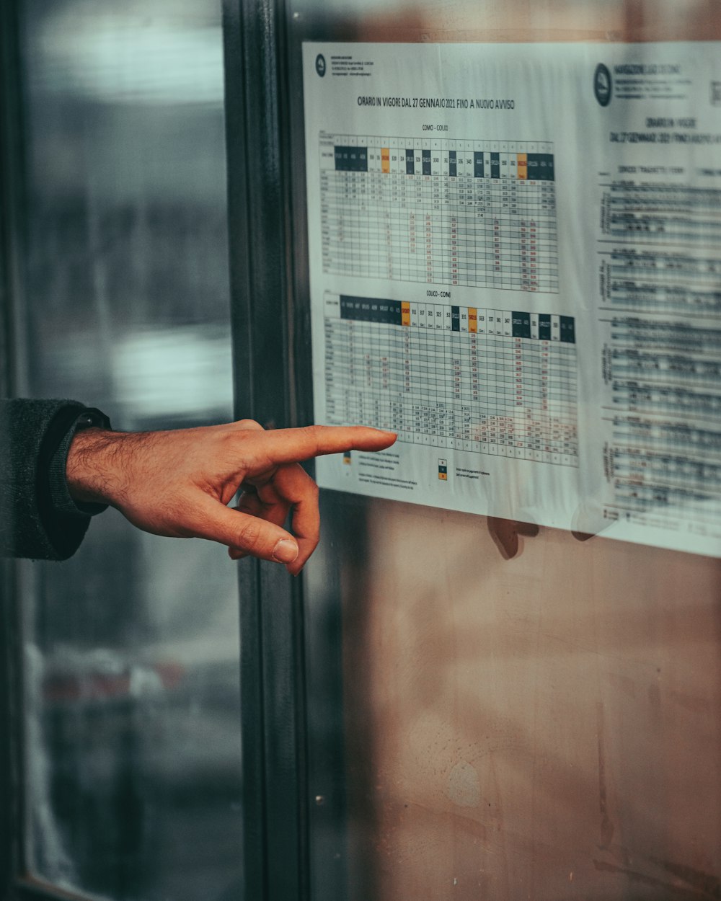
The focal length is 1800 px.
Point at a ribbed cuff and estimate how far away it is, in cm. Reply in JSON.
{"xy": [61, 464], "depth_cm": 125.2}
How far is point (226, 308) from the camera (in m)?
1.313
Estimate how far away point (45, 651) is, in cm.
146.7
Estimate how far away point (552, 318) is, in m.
1.130
